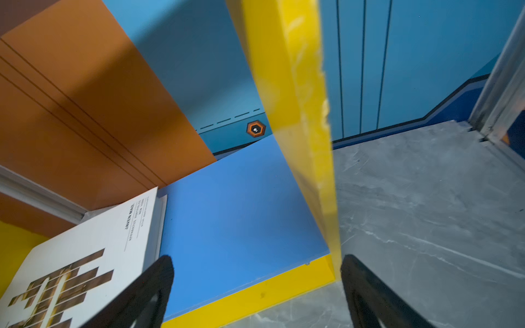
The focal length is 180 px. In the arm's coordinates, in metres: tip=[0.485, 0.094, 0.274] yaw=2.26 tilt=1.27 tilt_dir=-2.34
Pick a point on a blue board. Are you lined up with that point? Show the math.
Blue board: at (241, 233)
Where the gripper would land if lowered straight down: (318, 321)
Error right in the image ≈ -0.061 m
Error up in the image ≈ 0.074 m
Image right, in the arm's axes = (cos(yaw), sin(yaw)) = (cos(2.26), sin(2.26)) = (-0.636, 0.772)
Image up, in the arm's axes = (-sin(yaw), cos(yaw)) = (-0.772, -0.636)
Move = error right · image right + error up · image up = -0.061 · (-0.636, 0.772) + 0.074 · (-0.772, -0.636) = (-0.018, -0.094) m
New position = tip + move = (0.485, 0.094) + (-0.018, -0.094) = (0.467, 0.000) m
Length of the move = √((-0.018)² + (-0.094)²) = 0.096 m
Lined up (within 0.02 m)? 0.096 ≥ 0.02, so no
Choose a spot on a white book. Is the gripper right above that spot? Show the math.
White book: at (79, 269)
Where the gripper would land if lowered straight down: (318, 321)
Error right in the image ≈ -0.300 m
Error up in the image ≈ 0.053 m
Image right, in the arm's axes = (cos(yaw), sin(yaw)) = (cos(2.26), sin(2.26)) = (-0.636, 0.772)
Image up, in the arm's axes = (-sin(yaw), cos(yaw)) = (-0.772, -0.636)
Move = error right · image right + error up · image up = -0.300 · (-0.636, 0.772) + 0.053 · (-0.772, -0.636) = (0.150, -0.265) m
New position = tip + move = (0.485, 0.094) + (0.150, -0.265) = (0.635, -0.171) m
Length of the move = √(0.150² + (-0.265)²) = 0.305 m
Lined up (within 0.02 m)? 0.305 ≥ 0.02, so no
